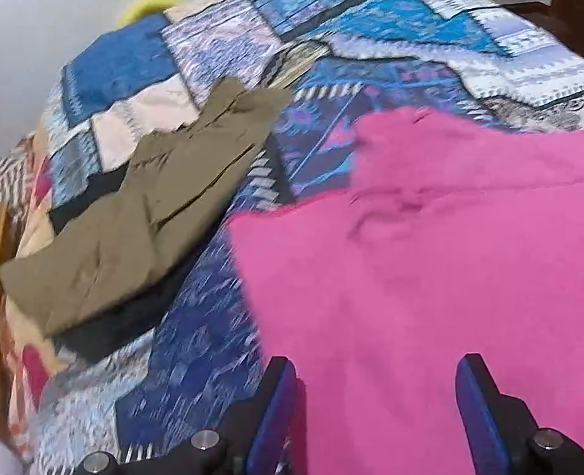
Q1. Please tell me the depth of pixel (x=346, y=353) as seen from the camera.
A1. 12.8cm

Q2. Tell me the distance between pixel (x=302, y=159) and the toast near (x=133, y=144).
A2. I don't see any toast in this image.

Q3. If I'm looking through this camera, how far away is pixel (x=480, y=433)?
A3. 7.5cm

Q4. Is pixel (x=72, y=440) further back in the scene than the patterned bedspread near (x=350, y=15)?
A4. no

